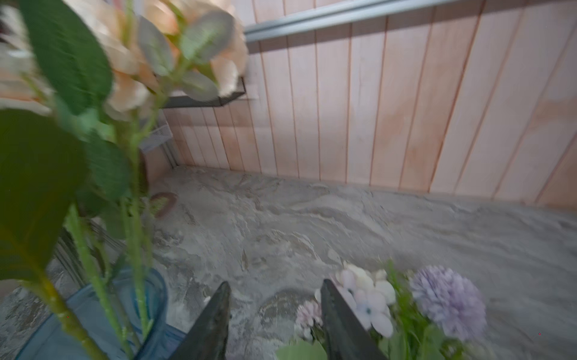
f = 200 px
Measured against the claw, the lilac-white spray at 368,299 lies right.
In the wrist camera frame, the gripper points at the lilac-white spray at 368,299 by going down.
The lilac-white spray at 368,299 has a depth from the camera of 0.21 m.
